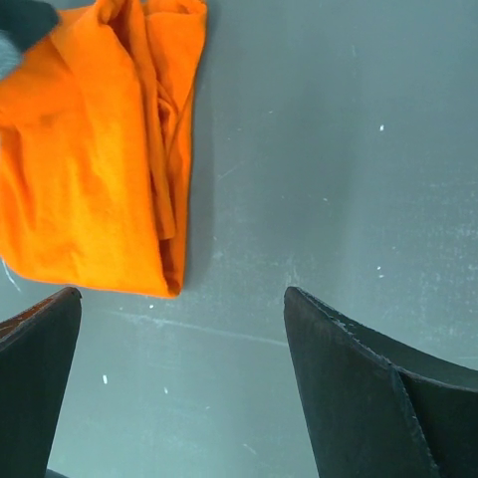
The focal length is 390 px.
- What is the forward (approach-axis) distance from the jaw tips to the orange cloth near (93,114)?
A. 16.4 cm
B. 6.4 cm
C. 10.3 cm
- A.
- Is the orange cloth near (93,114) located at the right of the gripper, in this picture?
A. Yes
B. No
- B.
